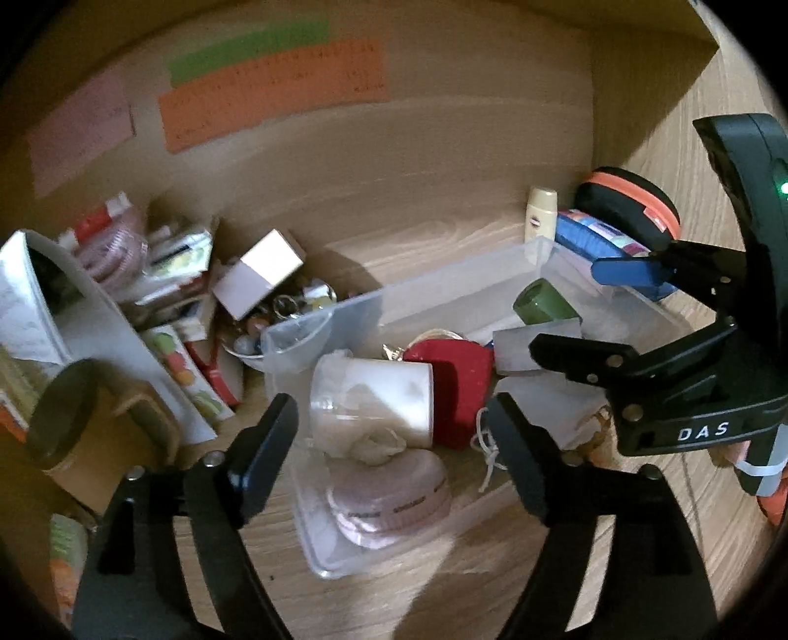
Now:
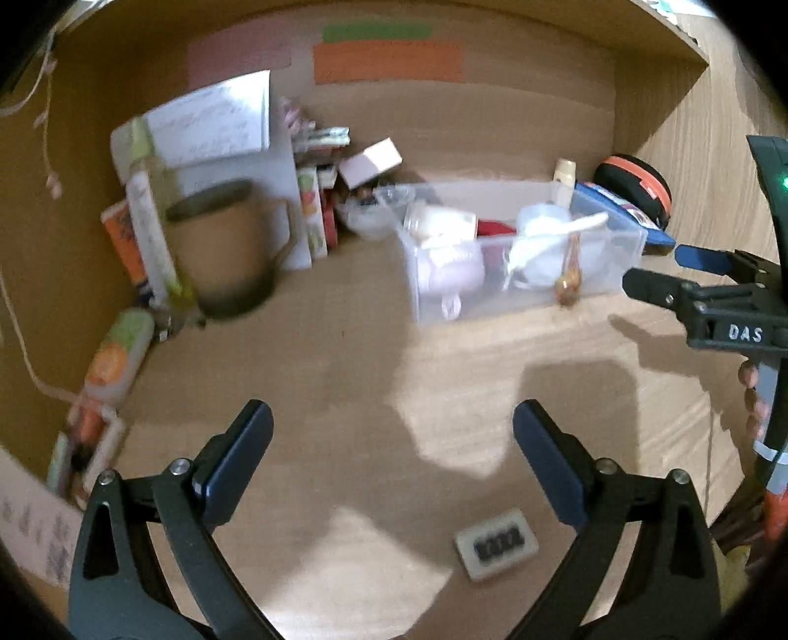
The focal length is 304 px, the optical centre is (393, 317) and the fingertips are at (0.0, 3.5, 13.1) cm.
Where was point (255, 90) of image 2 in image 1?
[21, 270]
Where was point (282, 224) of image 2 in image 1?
[155, 414]
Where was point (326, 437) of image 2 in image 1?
out of view
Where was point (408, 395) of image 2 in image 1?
out of view
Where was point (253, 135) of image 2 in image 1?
[46, 341]
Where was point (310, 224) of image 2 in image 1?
[193, 392]
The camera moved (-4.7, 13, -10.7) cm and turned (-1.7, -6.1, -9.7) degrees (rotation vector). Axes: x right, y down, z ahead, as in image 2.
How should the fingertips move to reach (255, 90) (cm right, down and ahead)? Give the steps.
Match in image 1: (21, 270)
Lens distortion: too large to triangulate
Depth ≈ 17.3 cm
Right of the camera ≈ -11.0 cm
Down from the camera ≈ -18.2 cm
Offset = (right, down, depth) - fingertips = (-11.0, -18.2, 17.3) - (0.0, 3.5, 13.1) = (-11.0, -21.7, 4.2) cm
Between the fingers? no
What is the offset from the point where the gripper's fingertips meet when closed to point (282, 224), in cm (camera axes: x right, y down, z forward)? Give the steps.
Match in image 1: (155, 414)
Lens distortion: too large to triangulate
Depth ≈ 28.5 cm
Right of the camera ≈ -11.3 cm
Down from the camera ≈ -9.5 cm
Offset = (right, down, depth) - fingertips = (-11.3, -9.5, 28.5) - (0.0, 3.5, 13.1) = (-11.3, -13.0, 15.4) cm
Between the fingers? no
